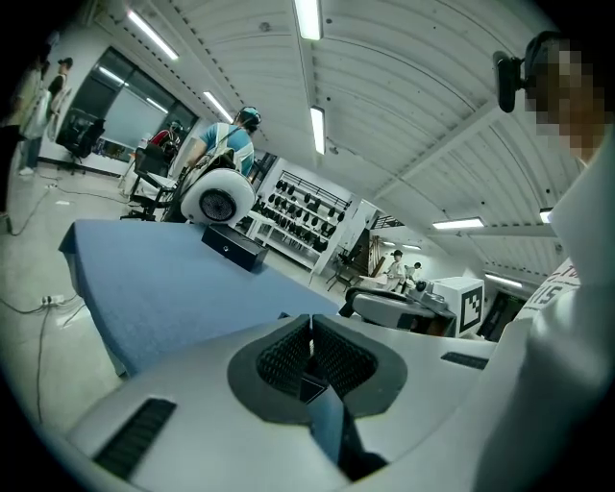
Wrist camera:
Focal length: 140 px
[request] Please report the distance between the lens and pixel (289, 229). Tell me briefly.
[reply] Around 3.59m.
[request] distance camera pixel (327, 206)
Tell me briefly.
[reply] 3.61m or so.
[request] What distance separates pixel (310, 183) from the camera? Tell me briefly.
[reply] The camera is 4.34m from pixel (310, 183).
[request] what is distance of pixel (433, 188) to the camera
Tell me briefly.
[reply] Somewhere near 2.13m.
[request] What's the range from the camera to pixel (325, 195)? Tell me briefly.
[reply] I'd estimate 4.30m.
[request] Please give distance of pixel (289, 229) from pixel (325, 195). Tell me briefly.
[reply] Roughly 1.66m in a straight line.
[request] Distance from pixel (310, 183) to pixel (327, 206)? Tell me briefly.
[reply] Around 1.27m, point to point.
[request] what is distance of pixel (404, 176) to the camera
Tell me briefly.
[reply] It's roughly 2.24m from the lens.
